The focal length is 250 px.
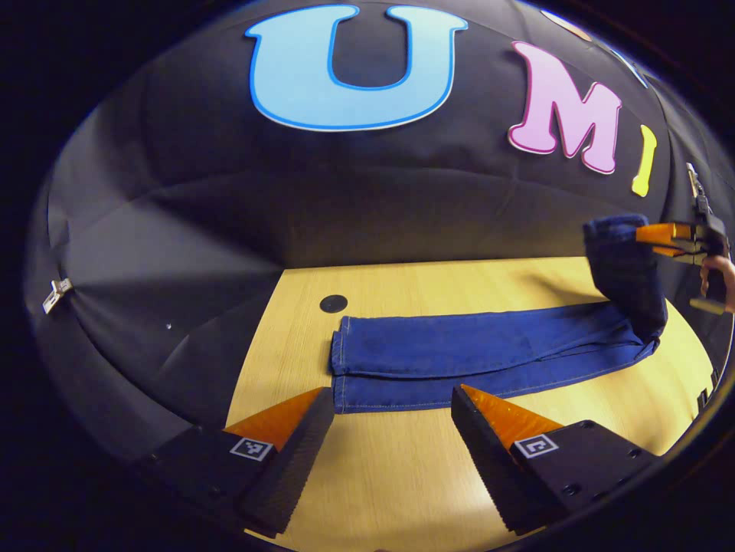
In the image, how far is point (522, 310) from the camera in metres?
0.392

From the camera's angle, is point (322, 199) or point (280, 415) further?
point (322, 199)

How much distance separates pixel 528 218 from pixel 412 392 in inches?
17.60

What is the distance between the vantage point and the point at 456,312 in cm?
41.5

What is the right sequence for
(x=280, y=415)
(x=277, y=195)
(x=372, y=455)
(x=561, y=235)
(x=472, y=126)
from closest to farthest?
(x=280, y=415) < (x=372, y=455) < (x=472, y=126) < (x=277, y=195) < (x=561, y=235)

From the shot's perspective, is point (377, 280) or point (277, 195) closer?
point (277, 195)

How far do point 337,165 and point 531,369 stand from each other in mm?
450

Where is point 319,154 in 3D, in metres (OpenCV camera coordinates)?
(-0.075, -0.203, 0.318)

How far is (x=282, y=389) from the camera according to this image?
299 millimetres

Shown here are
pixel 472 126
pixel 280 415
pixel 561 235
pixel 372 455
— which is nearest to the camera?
pixel 280 415

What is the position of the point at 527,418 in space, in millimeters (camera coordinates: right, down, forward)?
(76, 80, 81)

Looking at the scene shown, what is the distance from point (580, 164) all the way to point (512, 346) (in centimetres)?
43.1

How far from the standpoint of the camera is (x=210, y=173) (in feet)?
1.047

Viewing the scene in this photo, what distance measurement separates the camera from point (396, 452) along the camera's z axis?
0.204m

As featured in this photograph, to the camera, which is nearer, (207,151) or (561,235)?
(207,151)

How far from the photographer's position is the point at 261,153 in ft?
1.006

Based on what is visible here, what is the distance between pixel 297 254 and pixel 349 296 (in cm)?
15.4

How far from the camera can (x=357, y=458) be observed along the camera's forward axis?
201 millimetres

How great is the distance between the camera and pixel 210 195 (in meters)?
0.354

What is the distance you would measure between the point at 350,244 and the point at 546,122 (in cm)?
46.5

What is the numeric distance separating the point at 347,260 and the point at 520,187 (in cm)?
39.7

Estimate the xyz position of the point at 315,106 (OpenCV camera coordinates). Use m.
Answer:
(-0.077, -0.259, 0.251)

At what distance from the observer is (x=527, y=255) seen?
529 millimetres
